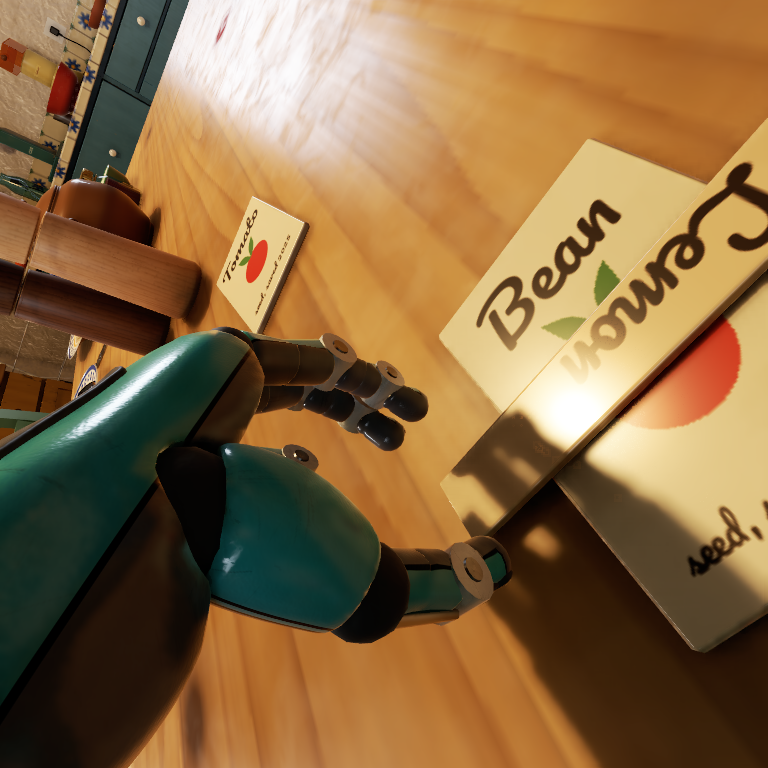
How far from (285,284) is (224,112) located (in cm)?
34.0

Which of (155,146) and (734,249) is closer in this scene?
(734,249)

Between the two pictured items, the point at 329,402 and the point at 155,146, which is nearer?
the point at 329,402

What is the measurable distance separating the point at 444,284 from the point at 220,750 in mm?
233

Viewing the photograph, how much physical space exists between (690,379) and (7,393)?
9.790ft

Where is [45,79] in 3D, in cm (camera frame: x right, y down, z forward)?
(-159.6, -143.5, 218.3)

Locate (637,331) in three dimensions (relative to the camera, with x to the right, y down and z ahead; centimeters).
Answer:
(5.8, -1.2, 10.6)

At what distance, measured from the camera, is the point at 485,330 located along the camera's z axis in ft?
0.479

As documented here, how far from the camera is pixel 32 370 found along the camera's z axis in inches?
123.78

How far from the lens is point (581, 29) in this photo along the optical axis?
0.152m

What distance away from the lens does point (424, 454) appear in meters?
0.160

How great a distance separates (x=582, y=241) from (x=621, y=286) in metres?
0.022

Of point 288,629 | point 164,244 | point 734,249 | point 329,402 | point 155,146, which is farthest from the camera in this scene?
point 155,146

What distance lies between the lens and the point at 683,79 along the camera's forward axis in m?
0.122

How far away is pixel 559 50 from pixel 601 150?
0.180 feet

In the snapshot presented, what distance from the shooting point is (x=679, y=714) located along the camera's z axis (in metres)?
0.092

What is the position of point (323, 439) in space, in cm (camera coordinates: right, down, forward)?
(-2.7, 2.5, 21.0)

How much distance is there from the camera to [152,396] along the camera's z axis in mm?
61

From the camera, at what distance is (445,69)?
0.672ft

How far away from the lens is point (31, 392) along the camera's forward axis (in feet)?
7.964

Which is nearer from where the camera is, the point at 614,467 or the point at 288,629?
the point at 614,467

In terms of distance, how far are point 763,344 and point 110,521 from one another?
0.114 m

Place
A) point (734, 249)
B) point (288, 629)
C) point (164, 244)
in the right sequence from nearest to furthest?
point (734, 249) < point (288, 629) < point (164, 244)
